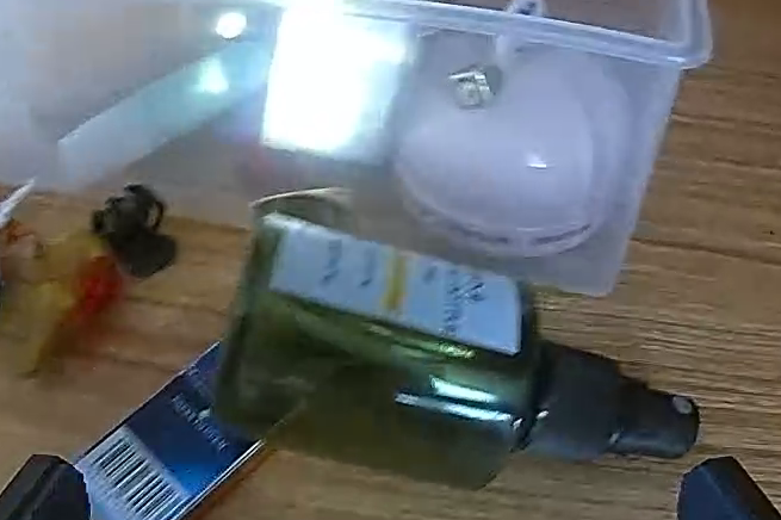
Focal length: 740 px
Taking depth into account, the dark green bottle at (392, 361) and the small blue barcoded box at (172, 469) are 5.7 cm apart.
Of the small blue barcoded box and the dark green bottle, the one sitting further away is the small blue barcoded box.
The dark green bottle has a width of 3.8 cm.
